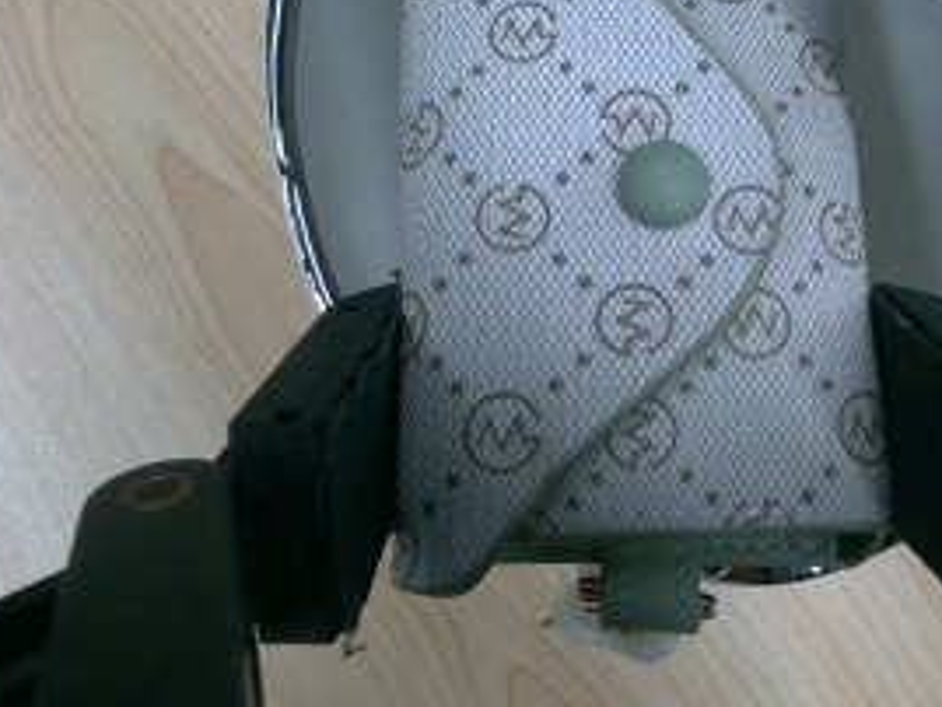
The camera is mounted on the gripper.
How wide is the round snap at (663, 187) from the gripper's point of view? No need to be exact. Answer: 0.01 m
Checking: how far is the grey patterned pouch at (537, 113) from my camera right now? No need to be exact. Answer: 0.09 m
